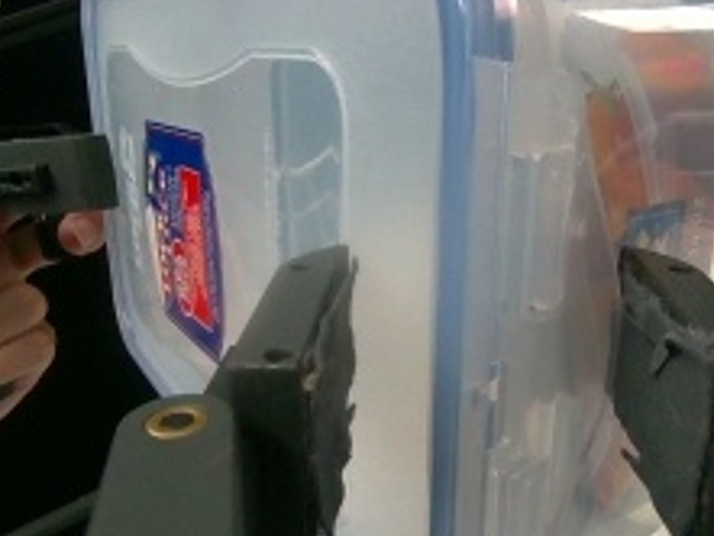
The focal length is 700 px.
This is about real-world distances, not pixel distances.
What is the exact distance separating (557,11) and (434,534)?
0.222ft

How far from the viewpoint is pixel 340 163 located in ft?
0.348

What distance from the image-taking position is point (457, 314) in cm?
8.3

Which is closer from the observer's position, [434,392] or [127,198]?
[434,392]

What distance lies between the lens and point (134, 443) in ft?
0.212

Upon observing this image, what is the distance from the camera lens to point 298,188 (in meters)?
0.129

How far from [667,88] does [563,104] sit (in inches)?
1.10

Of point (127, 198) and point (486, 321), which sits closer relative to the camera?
point (486, 321)

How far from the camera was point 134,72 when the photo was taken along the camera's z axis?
0.212 meters

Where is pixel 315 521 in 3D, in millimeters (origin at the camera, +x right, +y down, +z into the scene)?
(-4, 27, 76)

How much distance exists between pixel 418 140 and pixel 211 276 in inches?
4.43

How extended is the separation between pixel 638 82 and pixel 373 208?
1.59 inches

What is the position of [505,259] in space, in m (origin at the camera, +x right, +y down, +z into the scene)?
(0.018, -0.001, 0.083)

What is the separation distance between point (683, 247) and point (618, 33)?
0.151ft

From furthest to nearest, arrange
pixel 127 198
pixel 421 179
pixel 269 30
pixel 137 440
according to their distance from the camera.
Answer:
1. pixel 127 198
2. pixel 269 30
3. pixel 421 179
4. pixel 137 440

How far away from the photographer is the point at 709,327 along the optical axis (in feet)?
0.244

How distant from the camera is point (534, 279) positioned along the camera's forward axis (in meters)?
0.086

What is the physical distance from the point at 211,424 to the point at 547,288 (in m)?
0.045

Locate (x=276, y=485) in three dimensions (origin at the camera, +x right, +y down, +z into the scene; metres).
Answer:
(-0.008, 0.023, 0.074)

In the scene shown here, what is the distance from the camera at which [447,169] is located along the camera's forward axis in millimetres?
81

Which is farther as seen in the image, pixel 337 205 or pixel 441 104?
pixel 337 205

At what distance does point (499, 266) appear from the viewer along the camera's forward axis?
3.26 inches

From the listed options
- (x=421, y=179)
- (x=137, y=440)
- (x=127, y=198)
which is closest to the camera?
(x=137, y=440)
